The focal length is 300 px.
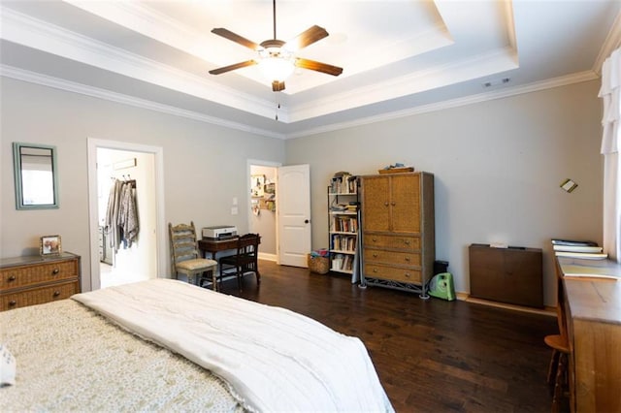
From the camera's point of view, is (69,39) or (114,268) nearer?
(69,39)

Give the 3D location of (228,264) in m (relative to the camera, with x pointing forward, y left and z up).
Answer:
(4.66, 1.27, -0.89)

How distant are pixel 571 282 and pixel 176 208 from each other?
4370 mm

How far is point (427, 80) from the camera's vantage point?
12.5 ft

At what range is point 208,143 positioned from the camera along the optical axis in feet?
15.7

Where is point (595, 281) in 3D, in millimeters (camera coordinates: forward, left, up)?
(1851, -1747, -461)

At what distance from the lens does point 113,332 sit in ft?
4.84

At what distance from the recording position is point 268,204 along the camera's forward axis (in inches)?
272

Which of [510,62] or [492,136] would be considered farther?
[492,136]

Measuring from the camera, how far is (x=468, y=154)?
13.7ft

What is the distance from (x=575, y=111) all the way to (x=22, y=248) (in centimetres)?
618

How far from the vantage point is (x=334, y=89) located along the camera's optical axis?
4332 mm

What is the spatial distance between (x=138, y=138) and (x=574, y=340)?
4579 millimetres

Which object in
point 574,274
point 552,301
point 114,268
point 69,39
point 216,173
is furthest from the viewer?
point 114,268

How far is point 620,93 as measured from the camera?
2096mm

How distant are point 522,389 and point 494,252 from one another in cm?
193

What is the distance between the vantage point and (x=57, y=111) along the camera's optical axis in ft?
10.8

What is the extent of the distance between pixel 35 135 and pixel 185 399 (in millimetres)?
3558

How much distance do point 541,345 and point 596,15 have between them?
2768 mm

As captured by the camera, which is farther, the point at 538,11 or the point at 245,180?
the point at 245,180

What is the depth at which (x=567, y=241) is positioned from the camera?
3.30 meters

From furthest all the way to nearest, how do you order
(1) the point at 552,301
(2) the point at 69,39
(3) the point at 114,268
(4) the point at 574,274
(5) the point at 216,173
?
(3) the point at 114,268 > (5) the point at 216,173 > (1) the point at 552,301 > (2) the point at 69,39 > (4) the point at 574,274

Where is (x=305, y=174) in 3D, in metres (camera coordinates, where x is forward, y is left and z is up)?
(5.82, 0.10, 0.61)
